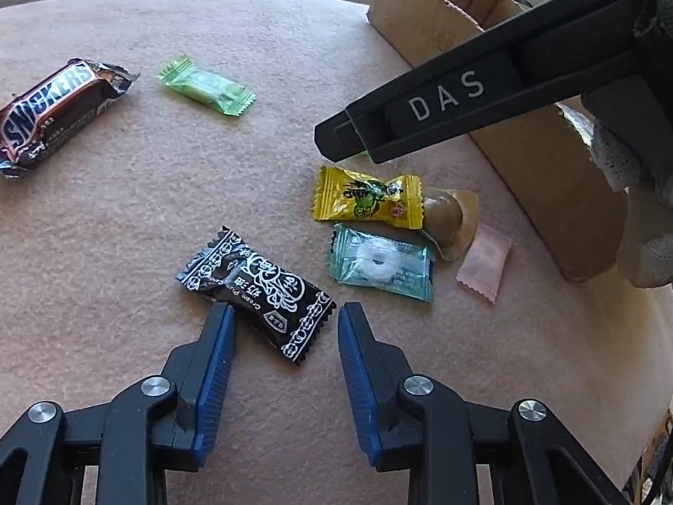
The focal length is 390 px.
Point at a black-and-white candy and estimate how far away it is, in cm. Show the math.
Position in the image: (254, 287)
Edges: (199, 251), (317, 333)
Size in pixels = √((317 − 199)² + (333 − 251)²) = 144 px
True size ≈ 5.0 cm
Depth = focal length × true size ÷ size in pixels = 390 × 5.0 ÷ 144 = 13.5 cm
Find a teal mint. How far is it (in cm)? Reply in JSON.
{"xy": [382, 262], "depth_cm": 14.8}
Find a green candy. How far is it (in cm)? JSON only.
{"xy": [207, 92], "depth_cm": 17.8}
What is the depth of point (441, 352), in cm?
13.5
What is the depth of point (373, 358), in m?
0.089
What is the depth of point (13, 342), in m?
0.098
